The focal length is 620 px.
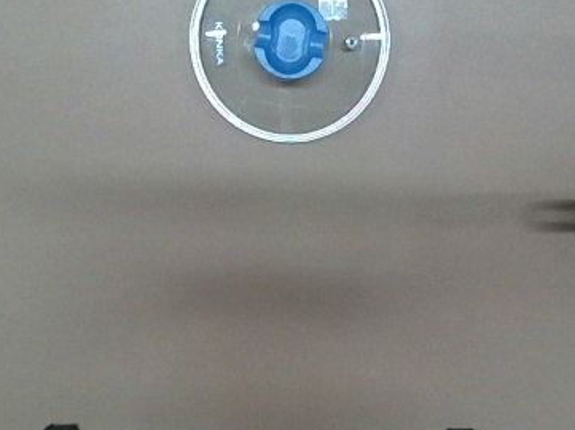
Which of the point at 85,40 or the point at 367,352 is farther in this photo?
the point at 367,352

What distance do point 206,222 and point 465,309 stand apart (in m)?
0.261

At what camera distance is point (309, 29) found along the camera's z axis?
1.585ft

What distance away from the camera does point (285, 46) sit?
0.487m

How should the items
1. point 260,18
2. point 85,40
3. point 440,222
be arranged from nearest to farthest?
point 260,18 < point 85,40 < point 440,222

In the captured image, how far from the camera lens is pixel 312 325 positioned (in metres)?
0.592

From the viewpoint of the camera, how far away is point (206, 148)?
0.554 m

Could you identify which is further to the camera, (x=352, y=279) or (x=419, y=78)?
(x=352, y=279)

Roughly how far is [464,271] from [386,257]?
0.076 meters

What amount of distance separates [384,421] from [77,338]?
311 mm

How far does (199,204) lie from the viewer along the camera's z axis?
0.565 meters

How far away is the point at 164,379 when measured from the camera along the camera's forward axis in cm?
60.4

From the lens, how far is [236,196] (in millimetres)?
564

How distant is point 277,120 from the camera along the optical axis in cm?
54.7

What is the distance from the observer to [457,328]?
59.4cm

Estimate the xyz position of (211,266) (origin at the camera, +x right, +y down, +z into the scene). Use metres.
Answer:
(-0.071, 0.048, 0.578)

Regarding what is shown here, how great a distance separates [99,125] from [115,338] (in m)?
0.202

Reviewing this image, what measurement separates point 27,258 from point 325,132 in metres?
0.298

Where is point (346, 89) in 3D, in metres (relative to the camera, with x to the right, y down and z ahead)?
(0.052, -0.110, 0.541)

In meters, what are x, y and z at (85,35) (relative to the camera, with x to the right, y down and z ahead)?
(-0.173, -0.154, 0.530)

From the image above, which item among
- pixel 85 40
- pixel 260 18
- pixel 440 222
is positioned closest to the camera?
pixel 260 18

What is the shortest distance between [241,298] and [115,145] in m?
0.181

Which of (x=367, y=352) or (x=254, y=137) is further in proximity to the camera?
(x=367, y=352)
